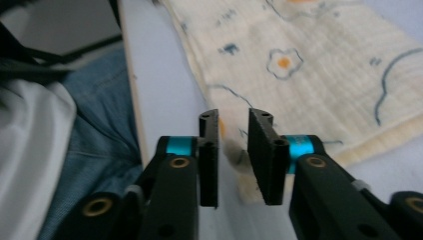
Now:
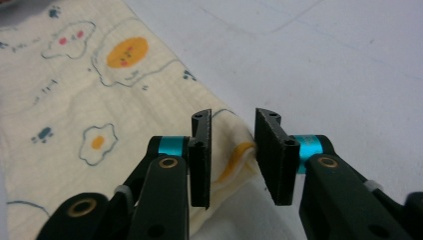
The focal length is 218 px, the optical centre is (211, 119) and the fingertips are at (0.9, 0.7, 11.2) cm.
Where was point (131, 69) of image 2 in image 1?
[316, 2]
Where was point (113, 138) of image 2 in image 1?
[298, 60]
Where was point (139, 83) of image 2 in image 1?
[329, 12]
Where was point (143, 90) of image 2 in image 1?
[334, 17]
